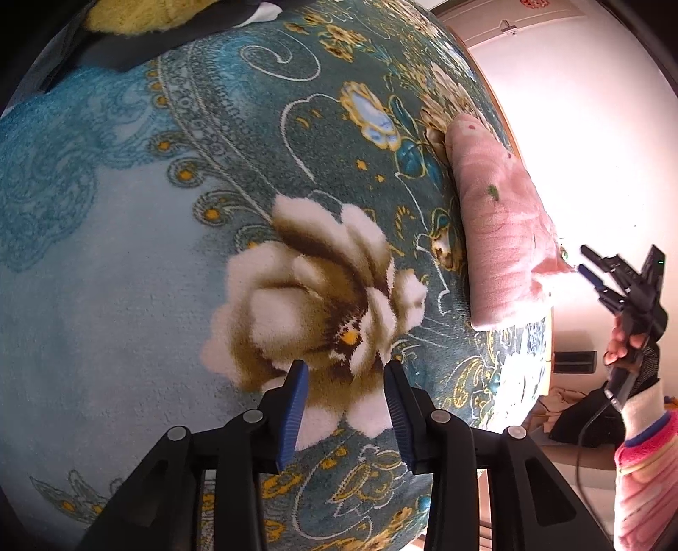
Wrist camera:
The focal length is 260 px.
<question>Determine the distance from the surface at (x=468, y=388) to the blanket seen at (x=127, y=254). Give it in inches. Roughly is fine.</question>
<answer>Around 12 inches, point to point.</answer>
<question>Determine the distance from the surface at (x=452, y=210) to the surface at (x=285, y=219). Give it in inches. Roughly is fine.</question>
<answer>Around 8 inches, point to point.</answer>
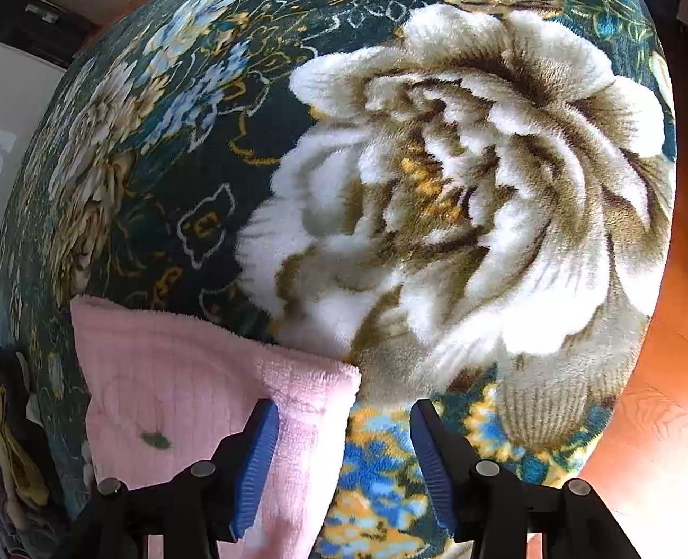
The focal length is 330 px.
<question>Determine the distance from the surface at (x=155, y=524) to the blanket seen at (x=449, y=171). Give it in inches. Roughly is fine.</question>
<answer>Around 7 inches, point to point.</answer>
<question>Determine the distance from the surface at (x=312, y=492) to the surface at (x=264, y=271). Give it in inches. Roughly is fine.</question>
<answer>Around 4 inches, point to point.</answer>
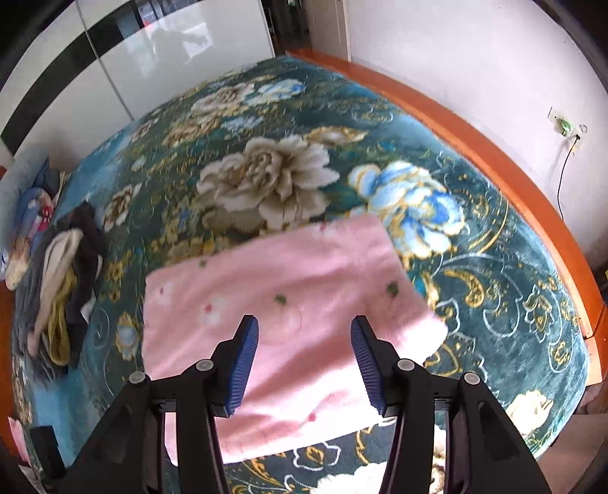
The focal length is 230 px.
<question>Determine the distance from the teal floral bed blanket seen at (x=266, y=125) to the surface at (x=321, y=389). Give it in inches. Roughly is fine.</question>
<answer>Around 20 inches, point to point.</answer>
<question>Determine the distance from the surface at (x=204, y=115) to the surface at (x=353, y=99). Give it in inches. Roughly is fine.</question>
<answer>Around 17 inches, point to point.</answer>
